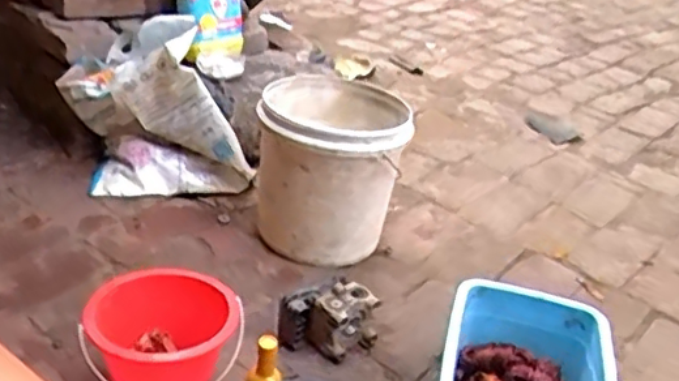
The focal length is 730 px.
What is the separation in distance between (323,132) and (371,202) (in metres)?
0.151

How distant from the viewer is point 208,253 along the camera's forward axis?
1.299 metres

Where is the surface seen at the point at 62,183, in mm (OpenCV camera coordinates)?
(-542, -14, 1415)

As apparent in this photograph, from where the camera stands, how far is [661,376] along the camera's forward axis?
110.4 cm

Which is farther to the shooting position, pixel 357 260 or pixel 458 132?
pixel 458 132

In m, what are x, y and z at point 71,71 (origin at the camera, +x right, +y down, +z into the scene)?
(-0.506, -0.225, 1.364)

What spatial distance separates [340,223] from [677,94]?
1549 millimetres

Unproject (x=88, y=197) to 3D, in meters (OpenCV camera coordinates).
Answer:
(-0.474, 0.014, 1.366)

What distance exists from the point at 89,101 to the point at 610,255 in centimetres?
103.6

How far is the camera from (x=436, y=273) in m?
1.341

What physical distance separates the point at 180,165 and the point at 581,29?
6.131 feet

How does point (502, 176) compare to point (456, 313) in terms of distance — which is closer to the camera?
point (456, 313)

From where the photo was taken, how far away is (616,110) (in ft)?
6.923

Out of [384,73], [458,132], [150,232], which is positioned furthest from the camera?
[384,73]

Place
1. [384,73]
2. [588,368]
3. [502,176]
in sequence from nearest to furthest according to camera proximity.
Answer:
1. [588,368]
2. [502,176]
3. [384,73]

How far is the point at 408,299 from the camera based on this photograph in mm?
1226

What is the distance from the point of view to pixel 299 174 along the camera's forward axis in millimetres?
1200

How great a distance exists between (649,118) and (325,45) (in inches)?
39.16

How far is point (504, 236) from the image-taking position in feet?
4.959

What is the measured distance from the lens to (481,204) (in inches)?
63.97

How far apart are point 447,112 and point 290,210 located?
0.933 metres

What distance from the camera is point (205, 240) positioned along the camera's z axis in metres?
1.324

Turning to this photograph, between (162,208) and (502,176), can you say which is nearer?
(162,208)
